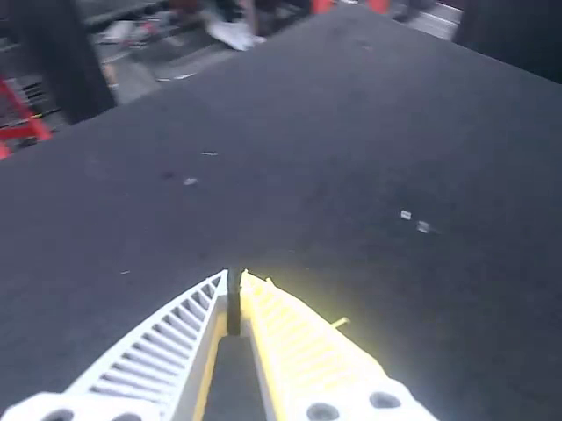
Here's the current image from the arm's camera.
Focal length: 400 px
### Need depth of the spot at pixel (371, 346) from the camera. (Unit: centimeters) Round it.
26

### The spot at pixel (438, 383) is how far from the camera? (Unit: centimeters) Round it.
24

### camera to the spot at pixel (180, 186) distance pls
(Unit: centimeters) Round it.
37

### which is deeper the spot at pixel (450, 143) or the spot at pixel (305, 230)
spot at pixel (450, 143)

